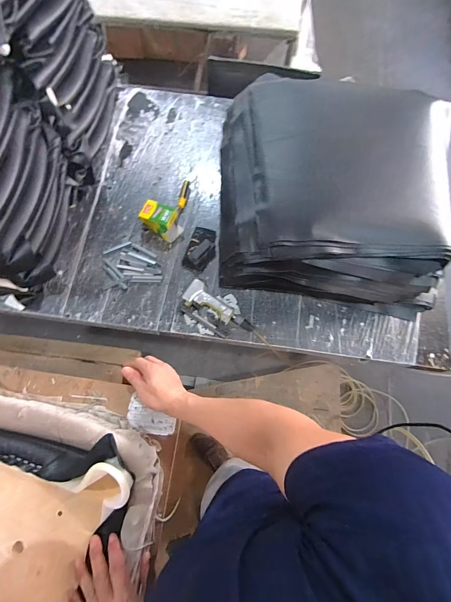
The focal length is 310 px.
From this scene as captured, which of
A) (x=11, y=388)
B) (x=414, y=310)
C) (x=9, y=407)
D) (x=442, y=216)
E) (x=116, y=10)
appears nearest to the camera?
(x=9, y=407)

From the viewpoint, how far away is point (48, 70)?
0.89 m

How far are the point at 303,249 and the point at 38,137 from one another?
2.743ft

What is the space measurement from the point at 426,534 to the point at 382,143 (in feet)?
3.07

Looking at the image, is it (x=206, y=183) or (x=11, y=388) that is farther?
(x=206, y=183)

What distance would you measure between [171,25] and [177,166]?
1.19 m

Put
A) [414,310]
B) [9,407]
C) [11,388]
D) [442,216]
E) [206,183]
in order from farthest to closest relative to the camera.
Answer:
1. [206,183]
2. [414,310]
3. [442,216]
4. [11,388]
5. [9,407]

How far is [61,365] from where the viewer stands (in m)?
1.48

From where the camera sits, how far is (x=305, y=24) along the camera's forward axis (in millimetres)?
2018

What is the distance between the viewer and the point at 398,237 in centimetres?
77.6

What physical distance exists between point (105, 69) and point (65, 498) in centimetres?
140.0

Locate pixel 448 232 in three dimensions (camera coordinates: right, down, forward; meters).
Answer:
(0.571, -0.174, 0.809)

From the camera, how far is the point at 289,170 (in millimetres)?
841

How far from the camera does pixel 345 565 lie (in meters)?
0.17

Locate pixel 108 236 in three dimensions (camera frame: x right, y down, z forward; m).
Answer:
(-0.421, -0.232, 1.097)

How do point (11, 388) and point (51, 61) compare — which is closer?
point (11, 388)

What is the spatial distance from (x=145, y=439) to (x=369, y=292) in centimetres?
72.5

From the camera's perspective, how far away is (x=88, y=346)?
1.65m

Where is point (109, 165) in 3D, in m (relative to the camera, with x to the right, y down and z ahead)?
(-0.456, -0.529, 1.202)

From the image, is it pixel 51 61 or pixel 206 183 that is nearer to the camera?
pixel 51 61

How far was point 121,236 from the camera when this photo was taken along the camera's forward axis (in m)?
1.10

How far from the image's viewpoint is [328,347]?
0.98 meters

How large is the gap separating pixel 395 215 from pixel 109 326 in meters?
0.88
